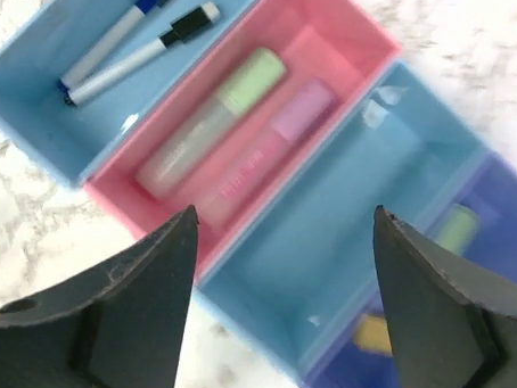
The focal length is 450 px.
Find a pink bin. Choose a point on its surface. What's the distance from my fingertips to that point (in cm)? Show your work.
Where the fingertips would meet: at (284, 221), depth: about 14.9 cm
Pink bin: at (306, 21), depth: about 30.2 cm
Ahead = object depth - fingertip depth = 30.2 - 14.9 = 15.3 cm
Right of the fingertips: about 1.3 cm
Down from the fingertips: about -11.4 cm
Straight-line distance = sqrt(ahead^2 + right^2 + down^2) = sqrt(15.3^2 + 1.3^2 + (-11.4)^2) = 19.1 cm
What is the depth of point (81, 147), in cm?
27.5
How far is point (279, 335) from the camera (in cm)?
26.0
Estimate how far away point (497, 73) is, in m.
0.327
